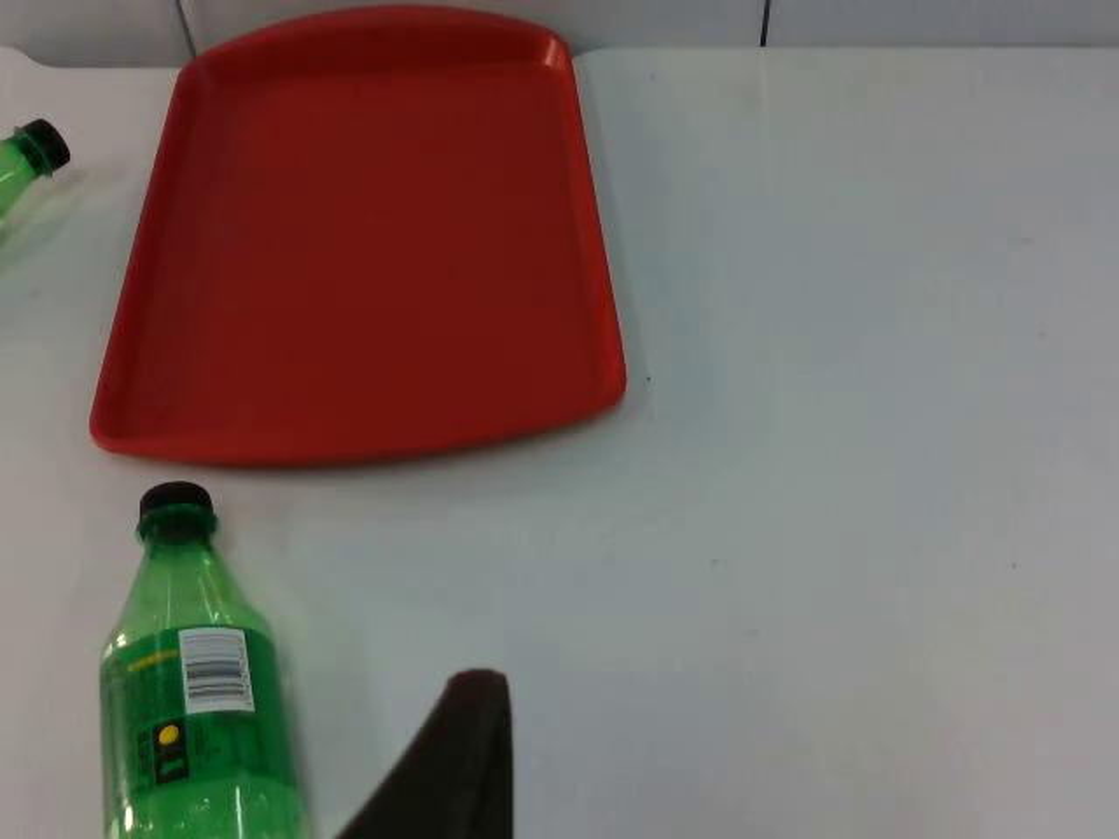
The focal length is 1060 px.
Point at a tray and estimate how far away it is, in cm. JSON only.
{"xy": [359, 229], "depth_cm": 61.6}
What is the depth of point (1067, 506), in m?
0.473
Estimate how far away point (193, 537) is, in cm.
44.1
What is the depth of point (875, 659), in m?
0.428
